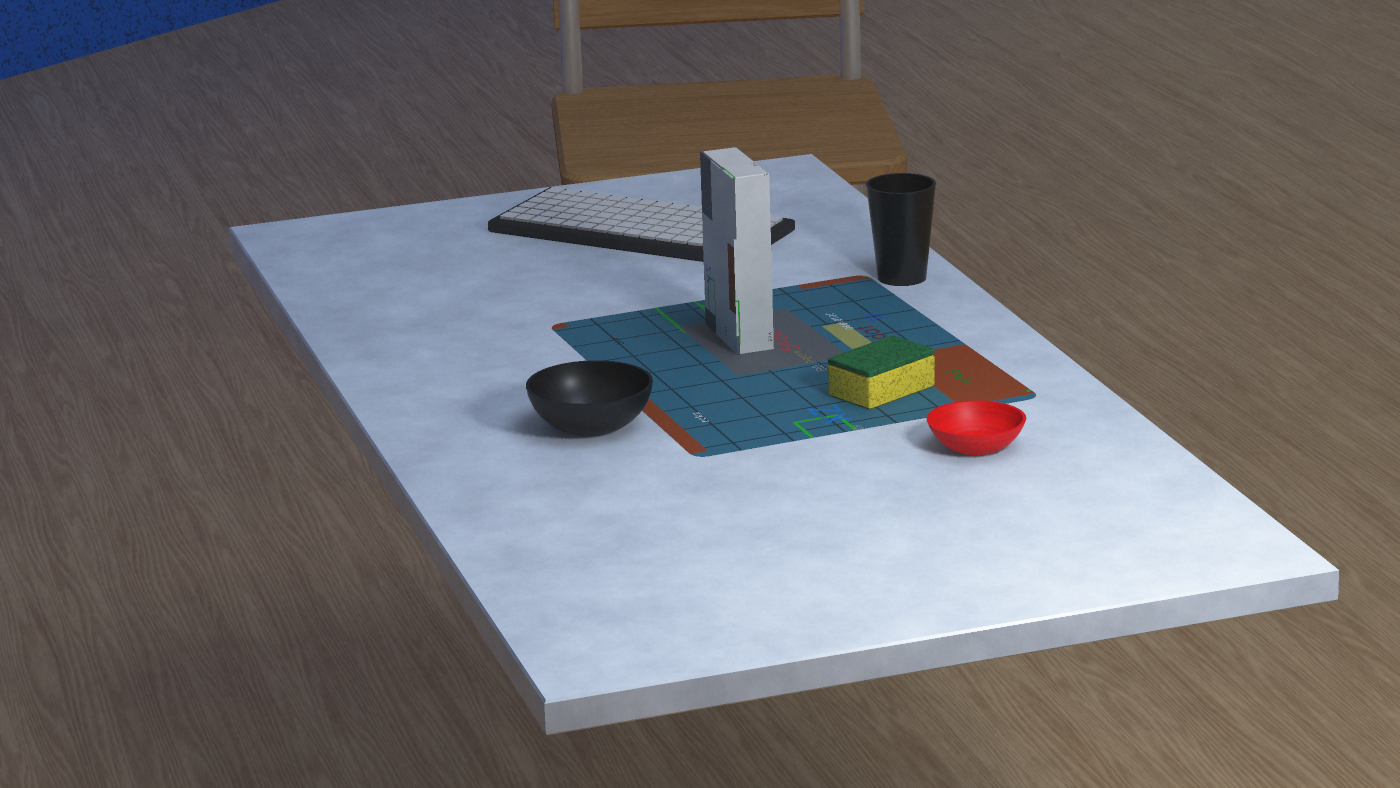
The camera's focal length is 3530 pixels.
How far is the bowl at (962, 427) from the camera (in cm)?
314.6
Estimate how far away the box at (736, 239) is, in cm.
339.3
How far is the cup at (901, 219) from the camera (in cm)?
368.8
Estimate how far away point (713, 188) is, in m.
3.382
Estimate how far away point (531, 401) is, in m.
3.190
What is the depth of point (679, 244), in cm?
366.4
